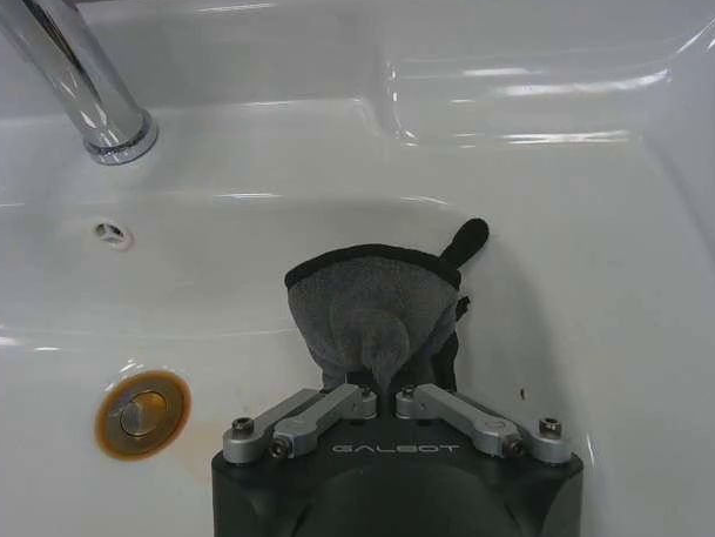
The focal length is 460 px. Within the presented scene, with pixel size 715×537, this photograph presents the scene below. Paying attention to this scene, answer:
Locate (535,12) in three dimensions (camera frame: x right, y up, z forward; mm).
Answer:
(110, 158, 283)

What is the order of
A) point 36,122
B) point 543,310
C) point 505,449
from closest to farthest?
point 505,449, point 543,310, point 36,122

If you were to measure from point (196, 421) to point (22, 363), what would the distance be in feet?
0.506

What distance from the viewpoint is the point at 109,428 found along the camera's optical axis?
13.29 inches

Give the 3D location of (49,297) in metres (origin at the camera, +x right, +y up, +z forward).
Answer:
(-0.239, -0.023, 0.353)

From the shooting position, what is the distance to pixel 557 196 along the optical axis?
25.9cm

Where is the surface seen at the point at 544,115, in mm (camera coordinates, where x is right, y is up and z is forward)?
(118, 97, 290)

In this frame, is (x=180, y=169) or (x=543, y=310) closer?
(x=543, y=310)

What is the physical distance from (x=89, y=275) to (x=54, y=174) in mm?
76

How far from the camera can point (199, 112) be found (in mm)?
344

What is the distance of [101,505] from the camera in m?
0.304

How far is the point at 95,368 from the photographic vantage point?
361 millimetres

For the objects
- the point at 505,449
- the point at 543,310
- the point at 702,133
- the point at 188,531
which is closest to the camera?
the point at 505,449

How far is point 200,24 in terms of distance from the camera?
0.993ft

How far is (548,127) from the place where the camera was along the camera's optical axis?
11.31 inches

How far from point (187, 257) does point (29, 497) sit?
196 mm

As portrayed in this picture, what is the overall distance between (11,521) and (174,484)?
109 mm

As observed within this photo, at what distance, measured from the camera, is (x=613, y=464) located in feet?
0.585

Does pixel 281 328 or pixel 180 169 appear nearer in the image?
pixel 180 169

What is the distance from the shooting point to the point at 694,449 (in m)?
0.176

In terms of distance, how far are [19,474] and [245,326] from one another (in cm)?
18.7

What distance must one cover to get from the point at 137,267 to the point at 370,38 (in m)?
0.228

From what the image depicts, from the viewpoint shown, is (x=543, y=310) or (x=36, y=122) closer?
(x=543, y=310)
